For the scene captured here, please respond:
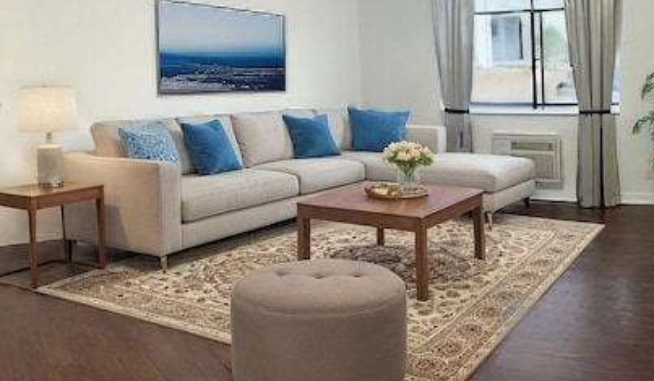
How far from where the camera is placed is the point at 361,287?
2.80 m

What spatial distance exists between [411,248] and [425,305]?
1229 mm

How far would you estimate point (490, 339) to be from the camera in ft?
10.9

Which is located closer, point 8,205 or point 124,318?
point 124,318

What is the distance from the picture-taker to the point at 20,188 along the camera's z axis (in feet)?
14.9

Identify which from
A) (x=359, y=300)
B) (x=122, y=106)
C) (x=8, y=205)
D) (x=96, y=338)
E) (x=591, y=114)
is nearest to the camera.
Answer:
(x=359, y=300)

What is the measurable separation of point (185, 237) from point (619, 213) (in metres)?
3.67

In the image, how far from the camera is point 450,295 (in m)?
3.95

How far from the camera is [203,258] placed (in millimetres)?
4847

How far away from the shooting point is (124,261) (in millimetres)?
4844

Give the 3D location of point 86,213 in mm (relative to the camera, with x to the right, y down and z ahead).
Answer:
(-1566, 148, 4884)

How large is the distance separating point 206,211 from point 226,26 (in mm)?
2210

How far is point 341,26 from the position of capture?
7845 millimetres

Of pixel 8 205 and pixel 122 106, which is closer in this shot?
pixel 8 205

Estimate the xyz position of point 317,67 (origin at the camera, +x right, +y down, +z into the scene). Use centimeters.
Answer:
(-10, -124, 755)

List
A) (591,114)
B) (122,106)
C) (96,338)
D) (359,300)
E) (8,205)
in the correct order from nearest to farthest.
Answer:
1. (359,300)
2. (96,338)
3. (8,205)
4. (122,106)
5. (591,114)

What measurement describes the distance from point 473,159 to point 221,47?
2.29 meters

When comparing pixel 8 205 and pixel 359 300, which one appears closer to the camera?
pixel 359 300

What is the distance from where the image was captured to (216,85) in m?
6.36

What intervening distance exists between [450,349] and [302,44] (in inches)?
184

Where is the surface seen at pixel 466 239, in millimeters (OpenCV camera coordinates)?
(957, 333, 5254)

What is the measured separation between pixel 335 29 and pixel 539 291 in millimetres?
4422

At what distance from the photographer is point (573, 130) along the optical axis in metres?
6.92
